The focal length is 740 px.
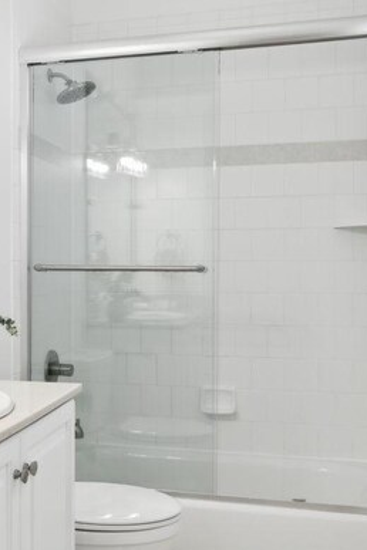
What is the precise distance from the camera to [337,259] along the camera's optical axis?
3.09 m

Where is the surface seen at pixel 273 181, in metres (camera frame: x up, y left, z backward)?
(0.40, -0.38, -3.21)

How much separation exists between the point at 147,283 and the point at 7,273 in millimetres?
533

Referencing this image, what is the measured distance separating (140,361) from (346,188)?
113 cm

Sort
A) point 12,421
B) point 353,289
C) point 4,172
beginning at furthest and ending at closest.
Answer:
point 353,289, point 4,172, point 12,421

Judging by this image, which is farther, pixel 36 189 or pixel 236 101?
pixel 236 101

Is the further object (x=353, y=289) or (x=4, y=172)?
(x=353, y=289)

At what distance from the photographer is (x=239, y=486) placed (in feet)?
9.12

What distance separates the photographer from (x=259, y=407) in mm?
2951

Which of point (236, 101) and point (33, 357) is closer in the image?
point (33, 357)

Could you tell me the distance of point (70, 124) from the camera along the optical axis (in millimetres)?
2804

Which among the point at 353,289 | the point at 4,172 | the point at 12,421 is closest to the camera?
the point at 12,421

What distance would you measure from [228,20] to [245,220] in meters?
0.88

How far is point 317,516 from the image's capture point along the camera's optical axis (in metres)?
2.63

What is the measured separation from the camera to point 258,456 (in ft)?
9.47

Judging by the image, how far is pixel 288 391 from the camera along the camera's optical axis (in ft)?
9.81

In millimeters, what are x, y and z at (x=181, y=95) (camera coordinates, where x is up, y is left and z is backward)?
(670, 12, -2760)

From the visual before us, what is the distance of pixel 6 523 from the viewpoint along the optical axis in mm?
1366

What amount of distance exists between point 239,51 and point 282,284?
3.16 ft

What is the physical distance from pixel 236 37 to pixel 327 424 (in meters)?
1.47

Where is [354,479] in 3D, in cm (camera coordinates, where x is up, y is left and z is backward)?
(-73, -61, -278)

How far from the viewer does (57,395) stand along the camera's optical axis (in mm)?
1687

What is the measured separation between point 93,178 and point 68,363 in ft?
2.34
